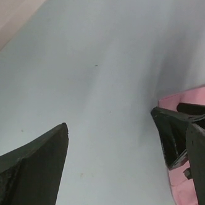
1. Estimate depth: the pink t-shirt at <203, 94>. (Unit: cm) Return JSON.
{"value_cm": 36.5}
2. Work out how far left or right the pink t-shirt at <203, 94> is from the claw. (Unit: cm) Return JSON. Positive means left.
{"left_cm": -11.7}
